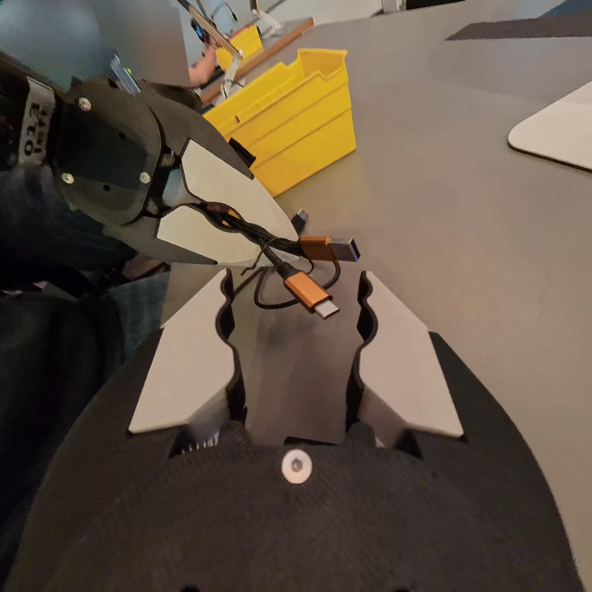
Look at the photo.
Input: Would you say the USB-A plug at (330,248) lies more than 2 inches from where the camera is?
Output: yes
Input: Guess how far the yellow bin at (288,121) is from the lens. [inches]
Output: approximately 11.7 inches
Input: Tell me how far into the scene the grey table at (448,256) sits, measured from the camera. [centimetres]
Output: approximately 19.0 centimetres
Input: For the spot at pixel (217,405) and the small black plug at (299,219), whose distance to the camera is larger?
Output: the small black plug at (299,219)
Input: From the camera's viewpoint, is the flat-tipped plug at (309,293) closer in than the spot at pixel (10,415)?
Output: yes
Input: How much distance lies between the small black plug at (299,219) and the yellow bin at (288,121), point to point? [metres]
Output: approximately 0.120 metres
